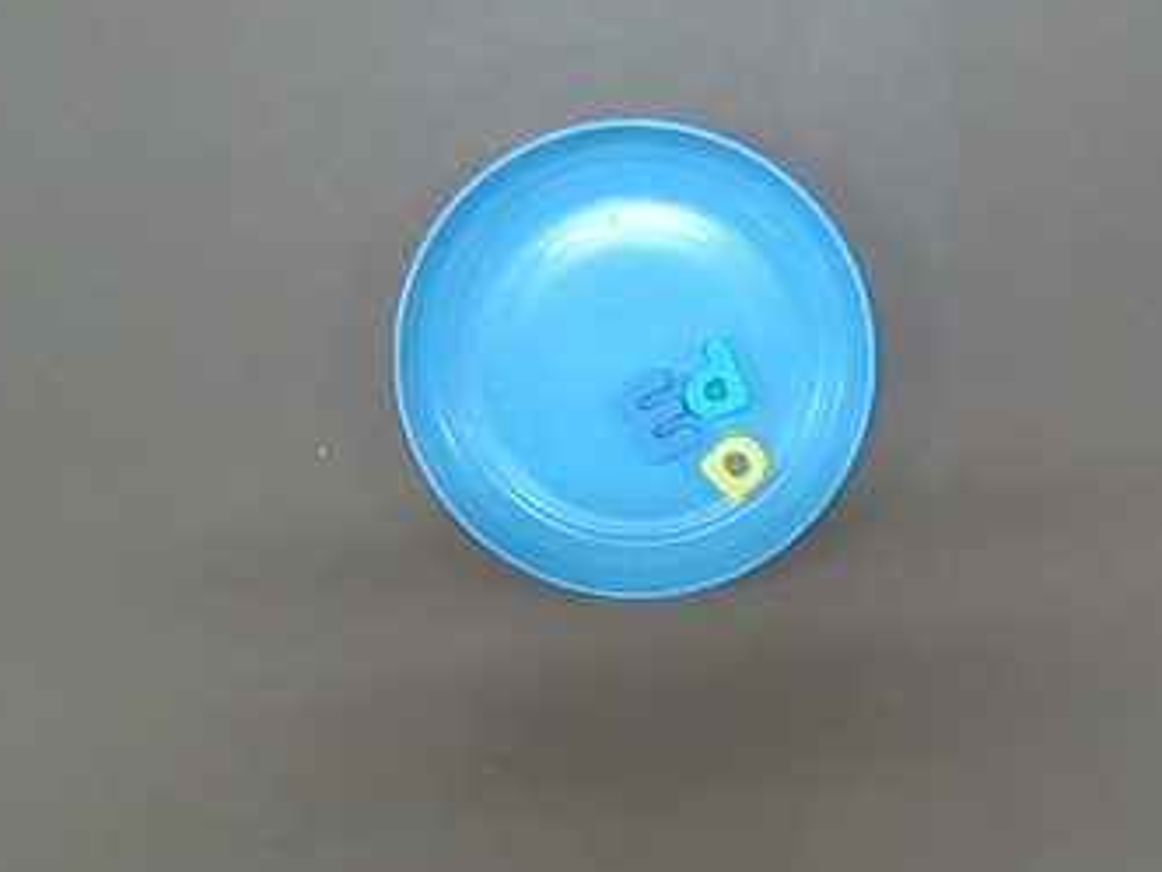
the blue plate at x=635, y=320 measured width (centimetres): 19.5
